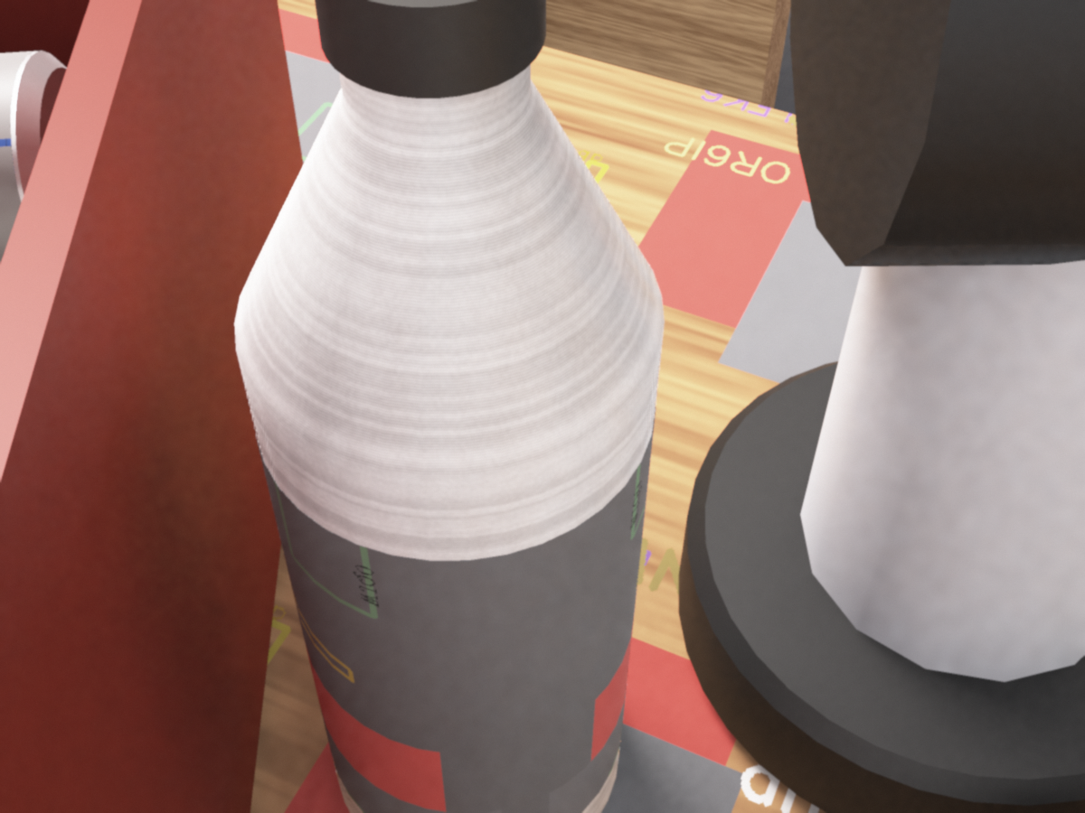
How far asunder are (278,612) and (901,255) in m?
0.209

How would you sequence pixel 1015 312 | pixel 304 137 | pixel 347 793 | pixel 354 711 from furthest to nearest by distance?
pixel 304 137 → pixel 347 793 → pixel 354 711 → pixel 1015 312

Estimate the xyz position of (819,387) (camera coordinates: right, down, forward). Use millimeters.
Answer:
(74, -5, 361)

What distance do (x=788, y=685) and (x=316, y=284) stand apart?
161mm

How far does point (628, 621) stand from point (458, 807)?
0.176ft

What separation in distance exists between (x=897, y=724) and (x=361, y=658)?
125 mm

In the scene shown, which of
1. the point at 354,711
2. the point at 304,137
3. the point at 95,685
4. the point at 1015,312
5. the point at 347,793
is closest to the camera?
the point at 95,685

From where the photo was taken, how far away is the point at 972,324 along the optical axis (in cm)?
23.5

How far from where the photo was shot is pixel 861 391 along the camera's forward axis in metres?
0.274

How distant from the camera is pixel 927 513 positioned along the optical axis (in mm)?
272

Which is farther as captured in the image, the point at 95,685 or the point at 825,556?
the point at 825,556

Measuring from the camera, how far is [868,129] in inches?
7.95

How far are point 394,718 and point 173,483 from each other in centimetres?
6.0

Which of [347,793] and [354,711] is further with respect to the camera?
[347,793]

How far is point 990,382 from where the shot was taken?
0.789 feet

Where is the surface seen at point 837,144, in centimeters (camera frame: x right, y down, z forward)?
(4.8, -4.3, 22.1)

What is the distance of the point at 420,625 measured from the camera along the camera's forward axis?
0.226 metres

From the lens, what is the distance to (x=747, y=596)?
317 mm

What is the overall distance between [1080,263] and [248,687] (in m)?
0.205

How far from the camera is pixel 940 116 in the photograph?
0.172 m

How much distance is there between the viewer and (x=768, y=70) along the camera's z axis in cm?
175.3

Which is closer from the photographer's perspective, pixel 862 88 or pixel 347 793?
pixel 862 88

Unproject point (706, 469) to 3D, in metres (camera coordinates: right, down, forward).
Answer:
(0.042, 0.016, 0.345)
